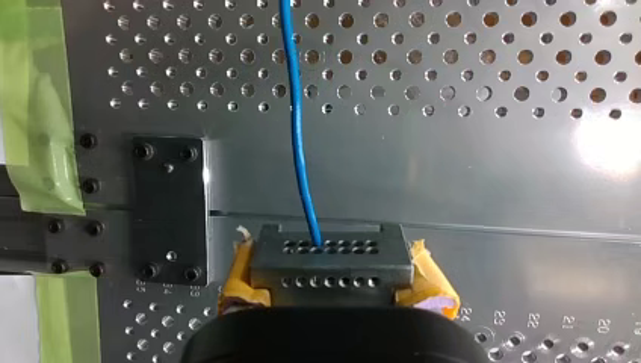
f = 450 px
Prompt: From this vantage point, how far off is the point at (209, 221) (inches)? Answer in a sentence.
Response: The z-distance from the camera to the point at (209, 221) is 11.9 inches.

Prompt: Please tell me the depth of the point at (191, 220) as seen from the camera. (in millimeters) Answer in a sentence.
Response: The point at (191, 220) appears at a camera distance of 300 millimeters.

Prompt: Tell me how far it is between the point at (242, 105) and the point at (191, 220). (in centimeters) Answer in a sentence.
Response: The distance separating the point at (242, 105) and the point at (191, 220) is roughly 8.3 centimeters.

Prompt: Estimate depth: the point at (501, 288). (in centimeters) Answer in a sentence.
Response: The distance between the lens and the point at (501, 288) is 27.9 centimeters.

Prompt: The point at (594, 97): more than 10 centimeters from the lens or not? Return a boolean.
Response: True

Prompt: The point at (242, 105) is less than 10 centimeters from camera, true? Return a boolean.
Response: False

